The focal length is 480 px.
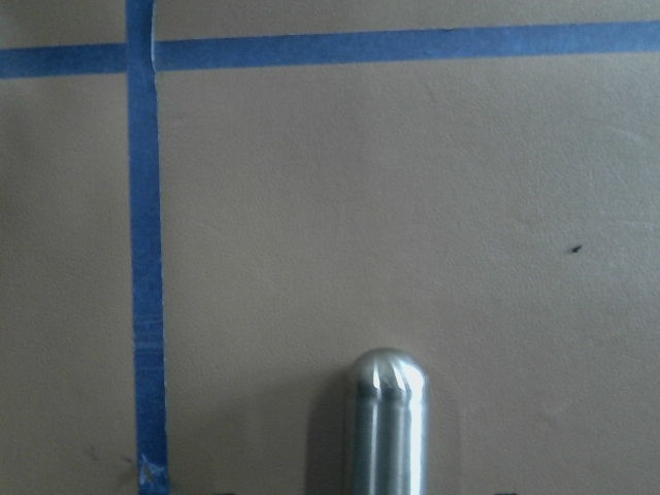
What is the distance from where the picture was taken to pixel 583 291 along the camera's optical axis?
0.151 metres

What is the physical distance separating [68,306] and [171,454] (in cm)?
5.7

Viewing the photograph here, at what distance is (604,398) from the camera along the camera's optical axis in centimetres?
15.0

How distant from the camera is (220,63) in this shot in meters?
0.154

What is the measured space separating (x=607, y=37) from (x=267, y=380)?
0.153 m

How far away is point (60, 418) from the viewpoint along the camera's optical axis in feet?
0.499

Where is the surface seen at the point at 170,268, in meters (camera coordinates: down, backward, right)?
(0.006, -0.153, -0.051)

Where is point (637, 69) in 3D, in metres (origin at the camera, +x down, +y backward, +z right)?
(-0.058, -0.152, 0.098)

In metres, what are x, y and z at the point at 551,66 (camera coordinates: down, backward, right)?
(-0.058, -0.152, 0.070)

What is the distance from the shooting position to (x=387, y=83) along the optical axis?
0.502 ft

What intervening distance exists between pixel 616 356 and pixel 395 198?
0.085 meters

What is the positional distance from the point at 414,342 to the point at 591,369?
56 mm

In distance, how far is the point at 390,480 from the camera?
13.9cm

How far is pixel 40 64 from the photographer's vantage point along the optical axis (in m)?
0.155

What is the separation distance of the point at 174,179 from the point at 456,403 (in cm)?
11.4

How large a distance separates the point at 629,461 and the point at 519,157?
0.102 m

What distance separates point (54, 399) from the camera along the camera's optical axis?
0.152 m

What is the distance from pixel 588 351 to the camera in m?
0.150
